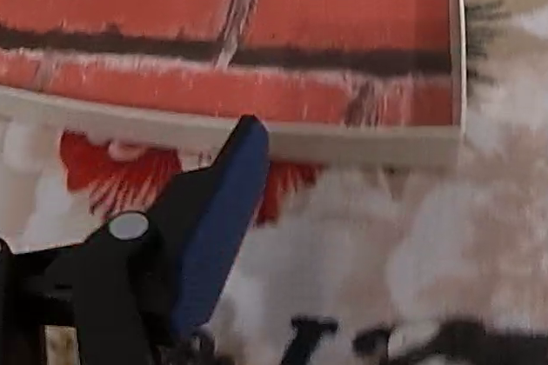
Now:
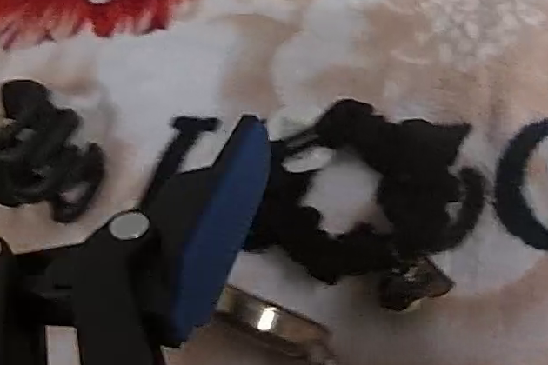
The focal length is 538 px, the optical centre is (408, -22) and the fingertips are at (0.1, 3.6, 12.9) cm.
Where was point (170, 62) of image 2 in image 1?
[283, 258]
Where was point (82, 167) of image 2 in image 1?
[200, 360]
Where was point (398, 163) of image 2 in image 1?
[500, 364]
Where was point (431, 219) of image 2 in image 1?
out of view
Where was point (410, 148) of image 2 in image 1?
[511, 352]
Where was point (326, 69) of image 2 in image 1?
[438, 279]
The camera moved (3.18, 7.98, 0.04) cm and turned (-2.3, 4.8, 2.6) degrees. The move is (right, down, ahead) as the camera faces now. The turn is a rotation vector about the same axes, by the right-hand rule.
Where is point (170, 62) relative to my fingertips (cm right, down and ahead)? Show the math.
In image 1: (283, 258)
Lens distortion: too large to triangulate
Depth ≈ 19.8 cm
Right of the camera ≈ -9.5 cm
Down from the camera ≈ 3.4 cm
From the fingertips = (right, down, depth) − fingertips = (-9.5, 3.4, 19.8) − (0.1, 3.6, 12.9) = (-9.6, -0.2, 6.9) cm
Between the fingers? no
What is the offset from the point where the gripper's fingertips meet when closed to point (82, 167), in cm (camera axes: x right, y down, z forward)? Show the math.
In image 1: (200, 360)
Lens distortion: too large to triangulate
Depth ≈ 14.0 cm
Right of the camera ≈ -10.4 cm
Down from the camera ≈ 6.0 cm
From the fingertips = (right, down, depth) − fingertips = (-10.4, 6.0, 14.0) − (0.1, 3.6, 12.9) = (-10.5, 2.4, 1.1) cm
Between the fingers? no
